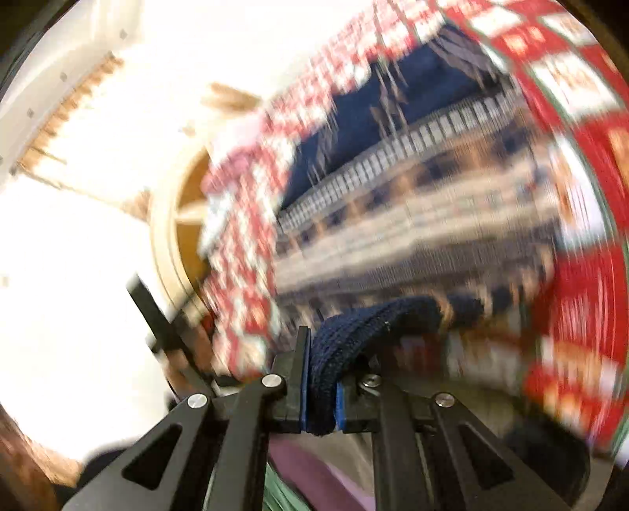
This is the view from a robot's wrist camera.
Q: I'd like the distance from the camera to the sweater at (413, 197).
[A] 727mm
[B] 388mm
[C] 111mm
[D] 208mm
A: [D]
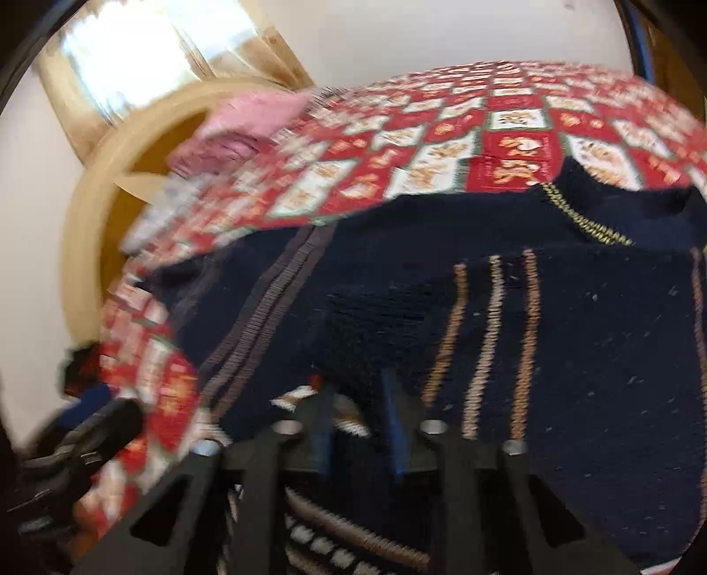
Q: I'd like the distance from the camera to the folded sleeve at (262, 317).
[A] 114mm
[B] 270mm
[C] 417mm
[D] 175mm
A: [D]
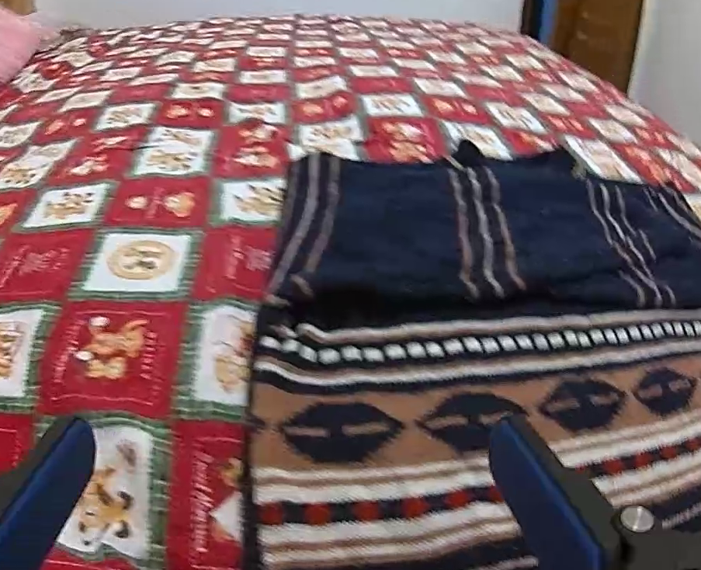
Q: I'd like the distance from the camera to point (189, 440).
[A] 213mm
[B] 141mm
A: [A]
